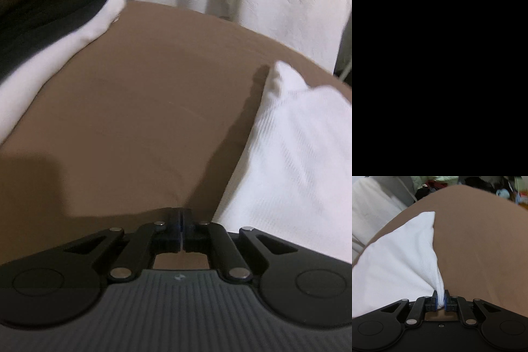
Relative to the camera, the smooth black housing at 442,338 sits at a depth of 4.0 centimeters.
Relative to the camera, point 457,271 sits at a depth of 16.0 centimeters.
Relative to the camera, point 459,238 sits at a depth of 19.8 centimeters.
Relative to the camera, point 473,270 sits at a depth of 14.9 centimeters.
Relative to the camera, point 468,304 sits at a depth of 8.5 centimeters.
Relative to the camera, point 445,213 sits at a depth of 27.9 centimeters.
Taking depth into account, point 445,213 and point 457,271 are 20.6 centimeters apart.
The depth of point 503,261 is 13.2 centimeters.
